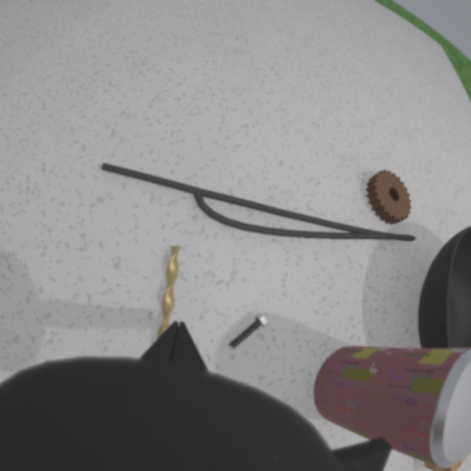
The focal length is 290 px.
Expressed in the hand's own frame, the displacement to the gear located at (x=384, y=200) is 0.186 m right, 0.090 m up and 0.065 m forward.
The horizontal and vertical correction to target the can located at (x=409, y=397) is 0.115 m right and 0.024 m down.
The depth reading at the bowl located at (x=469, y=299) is 0.233 m.
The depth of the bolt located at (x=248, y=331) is 0.190 m.
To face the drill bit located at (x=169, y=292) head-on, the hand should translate 0.008 m left and 0.019 m up.
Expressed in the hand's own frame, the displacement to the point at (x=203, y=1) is 0.017 m right, 0.372 m up and 0.134 m forward.
